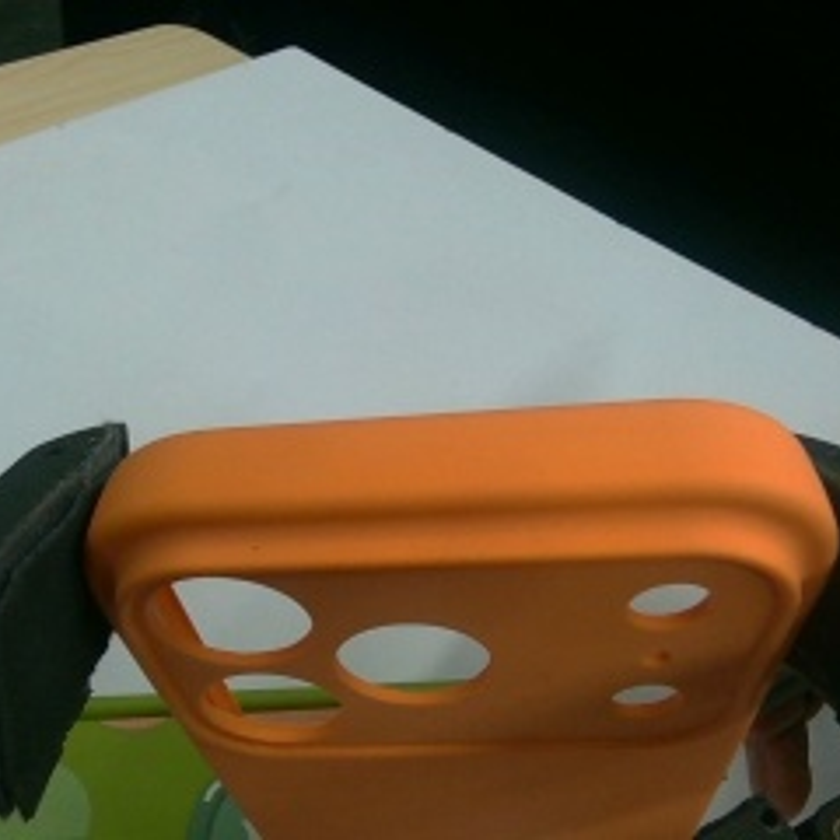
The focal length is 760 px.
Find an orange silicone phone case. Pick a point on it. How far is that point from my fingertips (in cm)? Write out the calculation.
Where the fingertips would meet: pixel (432, 470), depth ≈ 11.4 cm
Orange silicone phone case: pixel (596, 533), depth ≈ 6.8 cm
Forward = object depth − fingertip depth = 6.8 − 11.4 = -4.6 cm
Right of the fingertips ≈ 1.1 cm
Down from the fingertips ≈ 0.3 cm
Total distance = √(forward² + right² + down²) = √((-4.6)² + 1.1² + 0.3²) = 4.7 cm
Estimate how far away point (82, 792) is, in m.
0.18
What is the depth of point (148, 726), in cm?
19.4
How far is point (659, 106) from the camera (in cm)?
86.9
